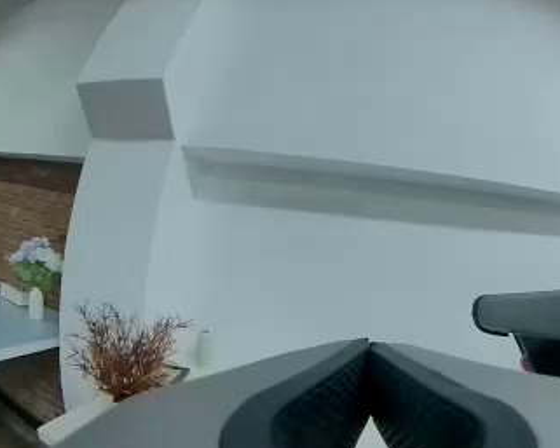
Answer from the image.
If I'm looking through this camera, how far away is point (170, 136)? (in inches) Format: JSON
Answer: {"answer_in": 34.6}
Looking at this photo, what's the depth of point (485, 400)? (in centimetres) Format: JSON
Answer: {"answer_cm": 4.6}
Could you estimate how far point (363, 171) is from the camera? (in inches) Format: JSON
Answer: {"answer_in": 33.5}
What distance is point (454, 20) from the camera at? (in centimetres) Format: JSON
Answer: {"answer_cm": 78.0}
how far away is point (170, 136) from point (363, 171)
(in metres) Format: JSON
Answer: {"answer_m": 0.660}
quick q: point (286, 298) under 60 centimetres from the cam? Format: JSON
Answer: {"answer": false}
